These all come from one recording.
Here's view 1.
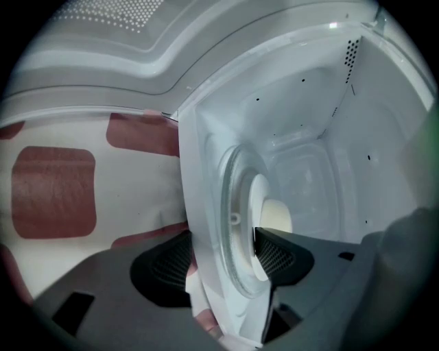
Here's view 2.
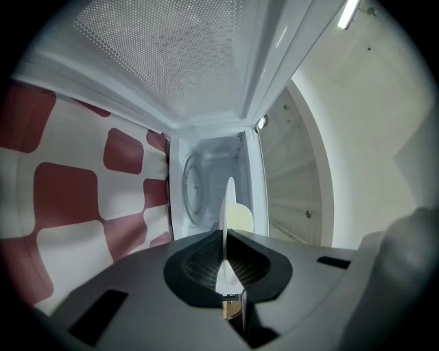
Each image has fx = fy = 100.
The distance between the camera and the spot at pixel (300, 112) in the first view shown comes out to one hundred thirty-two millimetres.
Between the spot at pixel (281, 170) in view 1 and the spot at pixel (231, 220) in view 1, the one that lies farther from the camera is the spot at pixel (281, 170) in view 1.
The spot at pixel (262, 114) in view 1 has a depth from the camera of one hundred thirty-seven millimetres.
